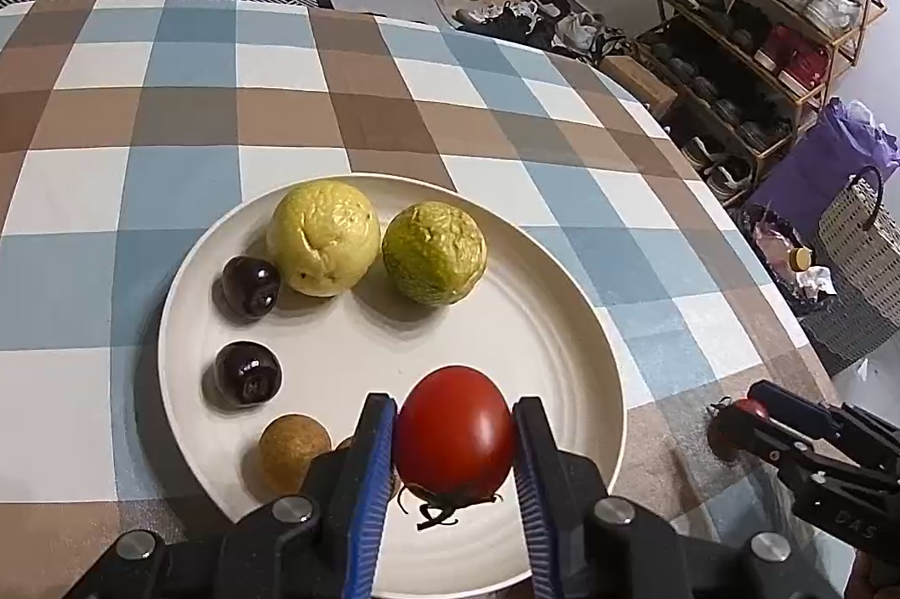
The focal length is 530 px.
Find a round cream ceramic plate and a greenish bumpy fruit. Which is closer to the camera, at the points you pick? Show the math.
Round cream ceramic plate: pixel (526, 327), depth ≈ 26.5 cm
Greenish bumpy fruit: pixel (431, 246), depth ≈ 22.0 cm
Compare the depths: 22.0 < 26.5
Answer: greenish bumpy fruit
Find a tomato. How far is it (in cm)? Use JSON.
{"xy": [455, 426], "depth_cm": 10.9}
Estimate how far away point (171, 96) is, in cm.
28.8
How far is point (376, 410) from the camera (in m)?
0.11
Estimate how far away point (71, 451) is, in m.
0.15
